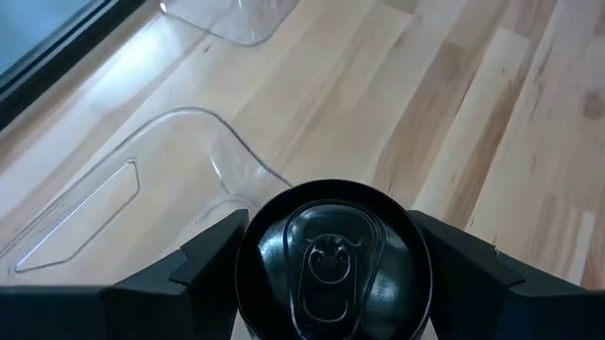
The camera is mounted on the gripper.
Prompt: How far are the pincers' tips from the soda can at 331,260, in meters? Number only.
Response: 0.026

